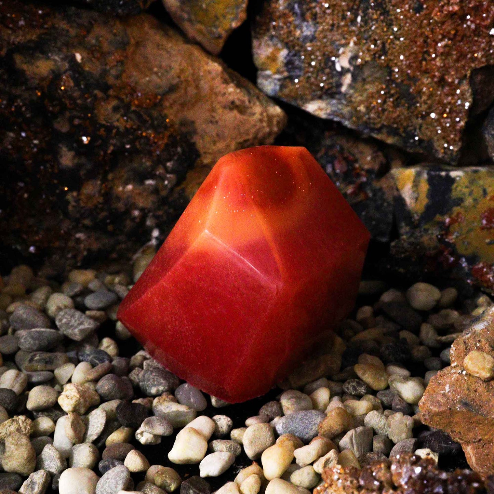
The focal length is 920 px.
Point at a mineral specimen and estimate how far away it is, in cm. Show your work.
Location: (250, 275)
Opposite edges: (177, 373), (323, 174)
Span in pixels = √((323 - 177)² + (373 - 174)²) = 247 px
Real span ≈ 6.7 cm
Depth = focal length · real span / span in pixels = 920 · 6.7 / 247 = 25.0 cm
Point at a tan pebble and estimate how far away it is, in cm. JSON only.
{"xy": [336, 423], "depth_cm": 24.1}
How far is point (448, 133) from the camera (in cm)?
29.9
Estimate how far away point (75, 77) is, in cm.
29.0
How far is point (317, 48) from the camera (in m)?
0.304
